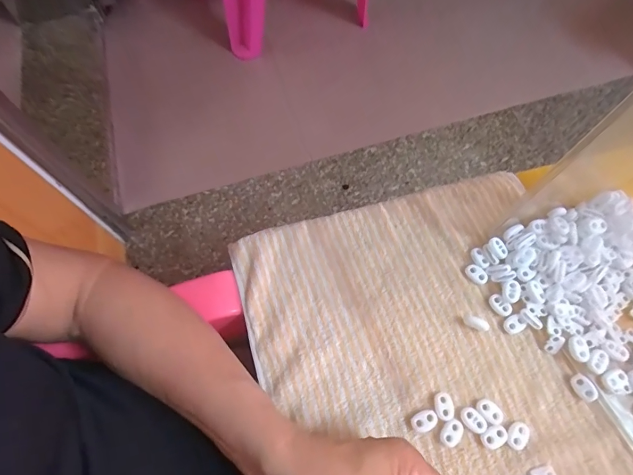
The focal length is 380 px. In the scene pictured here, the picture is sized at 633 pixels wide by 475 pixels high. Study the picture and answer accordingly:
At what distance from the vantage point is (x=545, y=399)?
1.094ft

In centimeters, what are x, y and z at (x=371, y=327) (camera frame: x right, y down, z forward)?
(5.2, 8.6, 36.2)

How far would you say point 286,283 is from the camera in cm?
38.3

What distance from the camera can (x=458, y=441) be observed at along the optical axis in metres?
0.32

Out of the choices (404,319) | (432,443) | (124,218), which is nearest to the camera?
(432,443)

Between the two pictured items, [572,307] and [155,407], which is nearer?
[155,407]

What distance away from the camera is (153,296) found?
32.1cm

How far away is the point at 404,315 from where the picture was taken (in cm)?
36.7

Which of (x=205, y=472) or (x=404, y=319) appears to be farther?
(x=404, y=319)

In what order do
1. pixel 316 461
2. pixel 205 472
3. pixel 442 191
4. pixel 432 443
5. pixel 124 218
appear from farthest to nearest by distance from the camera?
1. pixel 124 218
2. pixel 442 191
3. pixel 432 443
4. pixel 205 472
5. pixel 316 461

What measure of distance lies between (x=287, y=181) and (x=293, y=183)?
0.02 metres

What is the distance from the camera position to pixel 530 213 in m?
0.38

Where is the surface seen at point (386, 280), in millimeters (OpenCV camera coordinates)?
(70, 43, 383)

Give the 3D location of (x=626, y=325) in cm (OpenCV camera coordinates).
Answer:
(28.8, 8.2, 35.4)

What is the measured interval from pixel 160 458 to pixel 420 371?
221 millimetres

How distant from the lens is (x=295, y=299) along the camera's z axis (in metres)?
0.38

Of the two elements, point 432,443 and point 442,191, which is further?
point 442,191

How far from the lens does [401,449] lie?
26.6cm

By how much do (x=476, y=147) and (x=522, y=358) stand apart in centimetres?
86.3

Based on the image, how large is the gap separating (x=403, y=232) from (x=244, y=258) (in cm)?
17.0

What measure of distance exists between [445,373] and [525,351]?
0.258 ft

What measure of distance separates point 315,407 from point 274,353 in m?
0.06

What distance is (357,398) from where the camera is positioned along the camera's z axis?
33.7cm
